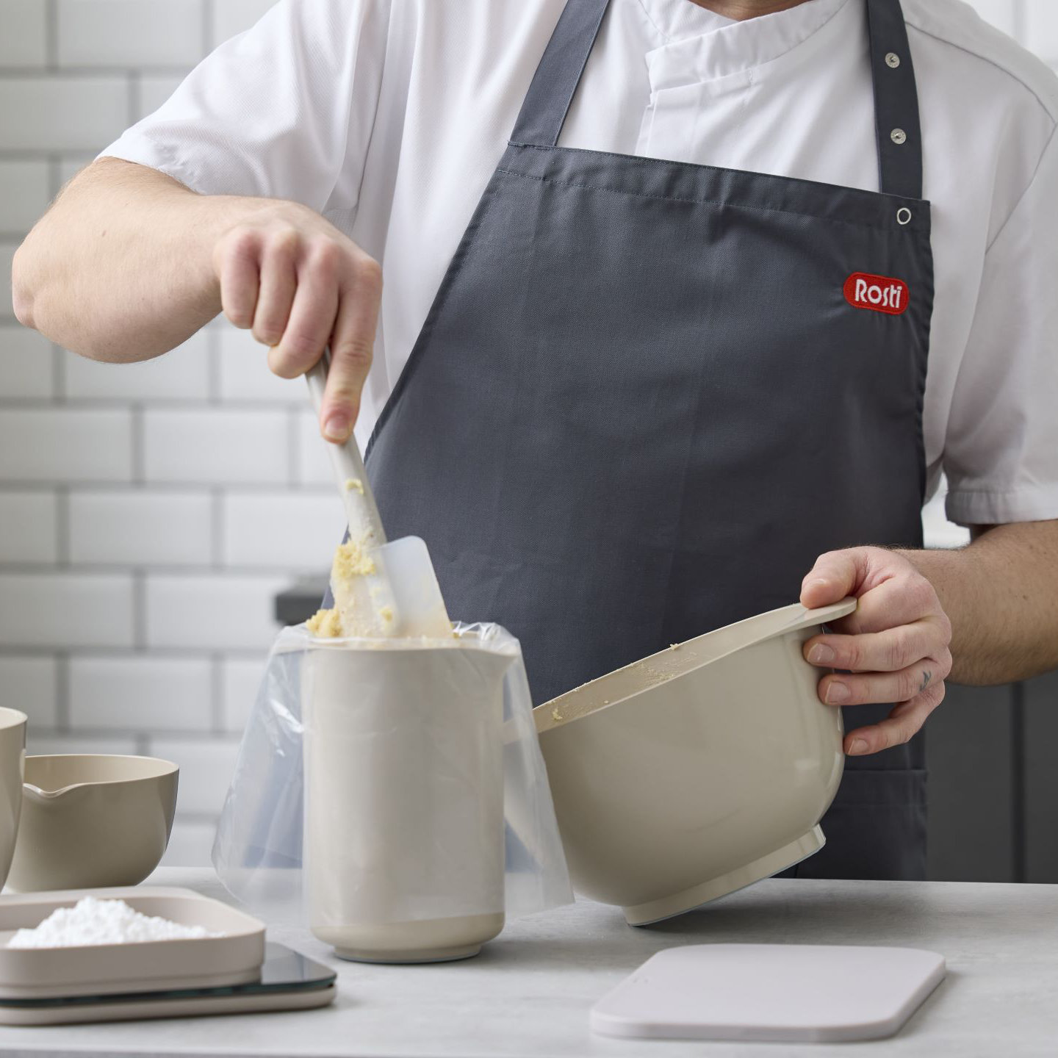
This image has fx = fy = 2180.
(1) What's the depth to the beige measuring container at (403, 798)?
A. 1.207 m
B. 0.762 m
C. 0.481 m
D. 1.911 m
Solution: A. 1.207 m
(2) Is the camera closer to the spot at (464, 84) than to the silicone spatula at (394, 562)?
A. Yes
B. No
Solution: B. No
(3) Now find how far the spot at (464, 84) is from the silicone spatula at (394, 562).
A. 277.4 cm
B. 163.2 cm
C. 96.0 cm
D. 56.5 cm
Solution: D. 56.5 cm
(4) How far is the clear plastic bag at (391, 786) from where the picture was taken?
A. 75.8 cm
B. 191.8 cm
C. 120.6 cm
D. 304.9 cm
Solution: C. 120.6 cm
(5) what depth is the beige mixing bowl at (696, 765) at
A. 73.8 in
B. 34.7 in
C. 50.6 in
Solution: C. 50.6 in
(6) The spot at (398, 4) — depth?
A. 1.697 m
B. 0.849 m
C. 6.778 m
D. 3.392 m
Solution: A. 1.697 m
